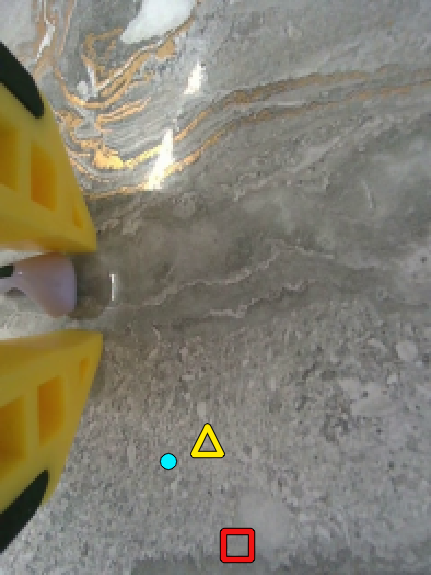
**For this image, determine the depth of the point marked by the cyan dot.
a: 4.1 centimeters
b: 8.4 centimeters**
b

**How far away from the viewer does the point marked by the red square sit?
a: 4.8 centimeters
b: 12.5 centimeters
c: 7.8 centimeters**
c

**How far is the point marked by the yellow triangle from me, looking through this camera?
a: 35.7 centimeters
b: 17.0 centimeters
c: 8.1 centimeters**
c

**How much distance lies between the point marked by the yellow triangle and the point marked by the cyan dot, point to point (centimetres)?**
1.2 centimeters

